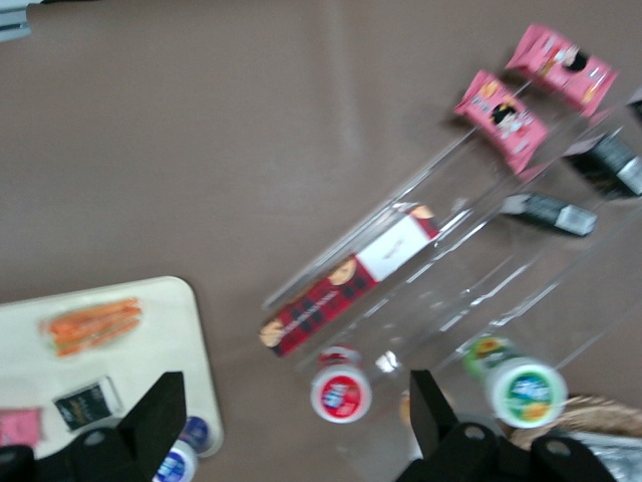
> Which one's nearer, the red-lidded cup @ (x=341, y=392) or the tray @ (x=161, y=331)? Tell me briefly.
The red-lidded cup is the nearer one.
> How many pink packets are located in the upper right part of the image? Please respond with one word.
Two
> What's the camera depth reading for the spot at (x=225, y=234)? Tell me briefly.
Maybe 546 mm.
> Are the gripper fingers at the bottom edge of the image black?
Yes, they are black.
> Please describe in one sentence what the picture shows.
Assorted packaged snacks and small containers are arranged in a clear organiser and on an off-white tray, both resting on a brownish-grey surface.
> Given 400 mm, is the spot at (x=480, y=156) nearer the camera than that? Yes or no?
no
